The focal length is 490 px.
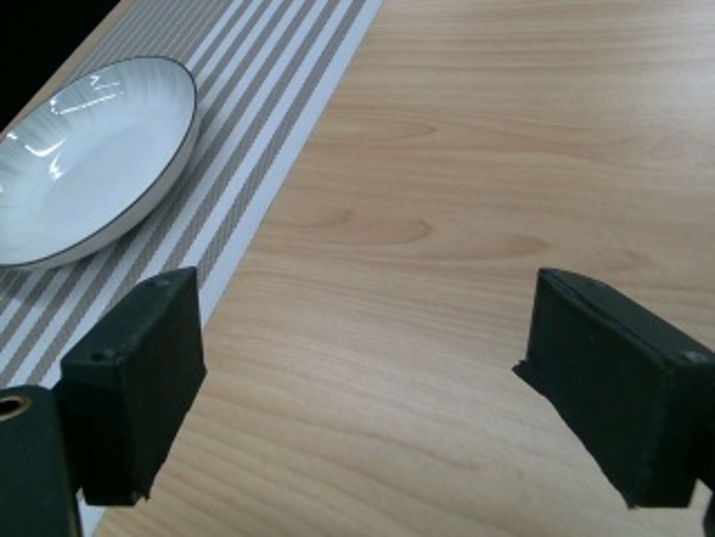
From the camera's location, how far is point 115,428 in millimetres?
65

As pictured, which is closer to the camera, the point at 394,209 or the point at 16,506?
the point at 16,506

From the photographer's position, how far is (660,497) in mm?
71

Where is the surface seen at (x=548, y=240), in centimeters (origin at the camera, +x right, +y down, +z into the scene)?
(7.9, -1.2, 20.8)

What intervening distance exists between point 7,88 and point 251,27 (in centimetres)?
29.6

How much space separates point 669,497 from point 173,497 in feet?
0.596

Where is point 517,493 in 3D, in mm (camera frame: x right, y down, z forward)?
(52, 74, 163)

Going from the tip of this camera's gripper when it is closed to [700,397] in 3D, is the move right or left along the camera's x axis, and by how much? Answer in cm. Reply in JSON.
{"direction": "right", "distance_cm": 4.4}

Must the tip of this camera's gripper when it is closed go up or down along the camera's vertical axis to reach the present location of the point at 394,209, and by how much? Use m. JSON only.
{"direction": "up", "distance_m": 0.035}

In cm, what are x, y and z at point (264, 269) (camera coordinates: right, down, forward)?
(-4.7, 0.1, 24.4)

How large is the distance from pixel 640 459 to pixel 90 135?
15.33 inches

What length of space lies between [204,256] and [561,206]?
0.584 ft

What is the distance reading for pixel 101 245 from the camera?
0.879ft

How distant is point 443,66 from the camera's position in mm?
286

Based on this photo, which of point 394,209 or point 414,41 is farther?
point 414,41

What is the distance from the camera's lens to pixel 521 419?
174 mm

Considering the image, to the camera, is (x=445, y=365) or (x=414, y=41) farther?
(x=414, y=41)

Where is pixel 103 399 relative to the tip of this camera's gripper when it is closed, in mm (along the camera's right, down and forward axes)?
(-36, 11, -49)

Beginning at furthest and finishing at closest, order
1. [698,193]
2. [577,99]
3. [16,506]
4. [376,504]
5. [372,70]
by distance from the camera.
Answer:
[372,70] → [577,99] → [698,193] → [376,504] → [16,506]

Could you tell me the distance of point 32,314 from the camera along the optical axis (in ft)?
0.906

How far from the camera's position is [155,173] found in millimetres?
310

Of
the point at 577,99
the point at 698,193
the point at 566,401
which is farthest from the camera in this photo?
the point at 577,99

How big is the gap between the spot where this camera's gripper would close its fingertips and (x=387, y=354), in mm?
94

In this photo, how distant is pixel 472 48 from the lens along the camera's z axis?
0.286m

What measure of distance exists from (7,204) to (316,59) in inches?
9.29

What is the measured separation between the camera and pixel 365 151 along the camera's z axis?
0.267m

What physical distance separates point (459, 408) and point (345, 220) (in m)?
0.108
